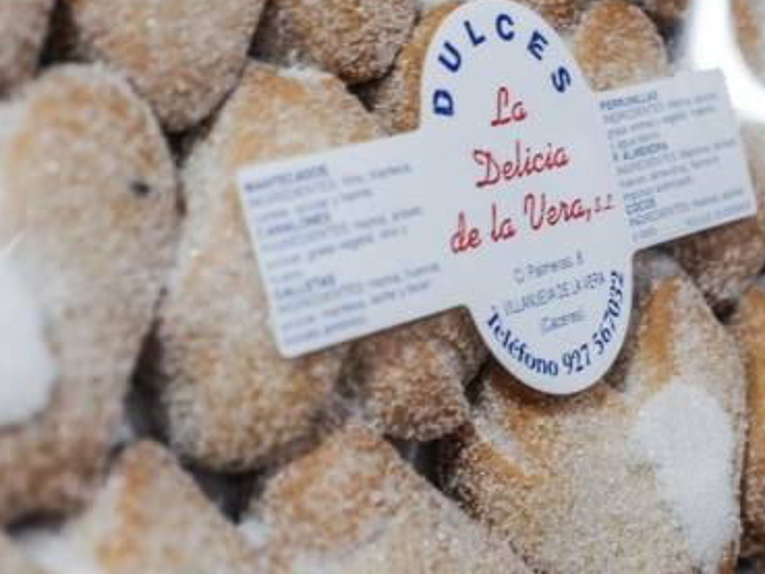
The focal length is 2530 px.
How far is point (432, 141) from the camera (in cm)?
43.9
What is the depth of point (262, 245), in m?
0.416
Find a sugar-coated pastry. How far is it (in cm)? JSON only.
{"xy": [227, 284], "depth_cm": 41.3}
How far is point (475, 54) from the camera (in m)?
0.450
